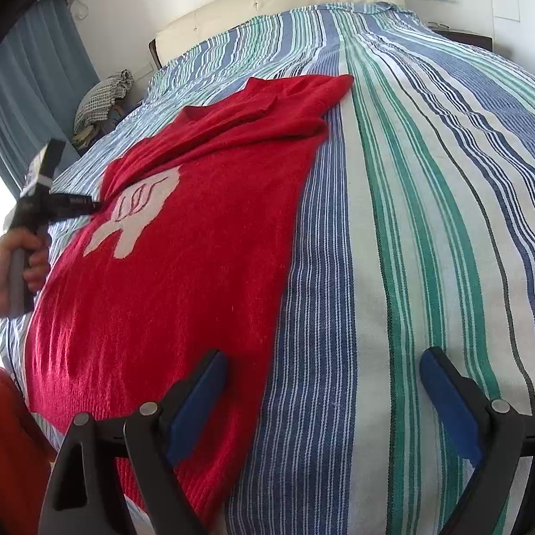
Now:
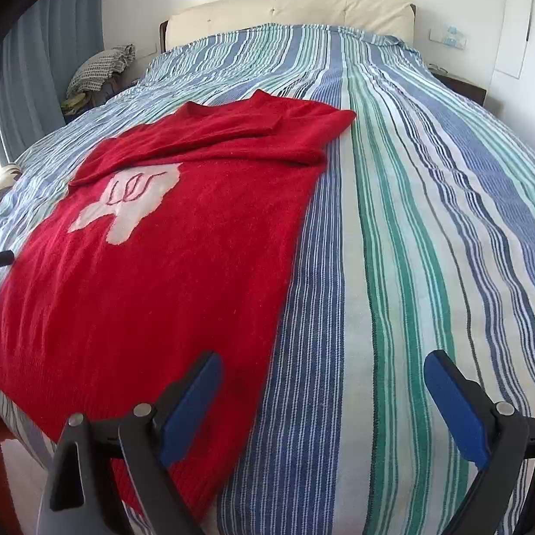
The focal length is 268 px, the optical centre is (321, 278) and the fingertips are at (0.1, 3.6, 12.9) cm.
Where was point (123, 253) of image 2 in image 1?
[129, 265]
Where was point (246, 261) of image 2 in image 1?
[242, 250]
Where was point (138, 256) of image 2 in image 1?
[141, 265]
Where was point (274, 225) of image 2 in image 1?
[270, 205]
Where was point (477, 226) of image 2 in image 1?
[505, 167]
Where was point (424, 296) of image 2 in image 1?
[448, 266]
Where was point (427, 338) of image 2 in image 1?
[453, 320]
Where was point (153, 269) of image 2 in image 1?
[154, 276]
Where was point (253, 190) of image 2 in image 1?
[249, 174]
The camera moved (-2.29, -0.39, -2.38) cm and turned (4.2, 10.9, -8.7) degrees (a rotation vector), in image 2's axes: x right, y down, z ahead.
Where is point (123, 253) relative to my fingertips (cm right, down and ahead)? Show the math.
In image 1: (129, 265)
Lens distortion: noticeable, but triangulation still works here
With the camera's turn undone = (129, 265) rotated by (-4.2, -10.9, 8.7) degrees = (44, 246)
Disparity in x = 44 − 123 = -79 px
Pixels from centre = 44 − 321 = -277 px
Depth = (focal length × move right − pixels from centre × move ahead) ÷ disparity = (268 × (-2.29) − (-277) × (-2.38)) ÷ (-79) = (-613.72 − 659.26) ÷ (-79) = -1272.98 ÷ (-79) = 16.1 cm
Right of the camera ≈ -14.9 cm
Down from the camera ≈ -1.9 cm
Offset = (right, down, depth) − fingertips = (-14.9, -1.9, 16.1) − (0.1, 3.6, 12.9) = (-15.0, -5.5, 3.2) cm
Is that point where the fingertips would close? no
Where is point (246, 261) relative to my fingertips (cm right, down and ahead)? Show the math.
In image 1: (242, 250)
Lens distortion: small
With the camera's turn undone = (242, 250) rotated by (-4.2, -10.9, 8.7) degrees = (188, 252)
Disparity in x = 188 − 246 = -58 px
Pixels from centre = 188 − 321 = -133 px
Depth = (focal length × move right − pixels from centre × move ahead) ÷ disparity = (268 × (-2.29) − (-133) × (-2.38)) ÷ (-58) = (-613.72 − 316.54) ÷ (-58) = -930.26 ÷ (-58) = 16.0 cm
Right of the camera = (x − centre x) × depth ÷ focal length = (246 − 321) × 16.0 ÷ 268 = -4.5 cm
Down from the camera = (y − centre y) × depth ÷ focal length = (261 − 278) × 16.0 ÷ 268 = -1.0 cm
Offset = (right, down, depth) − fingertips = (-4.5, -1.0, 16.0) − (0.1, 3.6, 12.9) = (-4.6, -4.6, 3.1) cm
Is that point where the fingertips would close? no
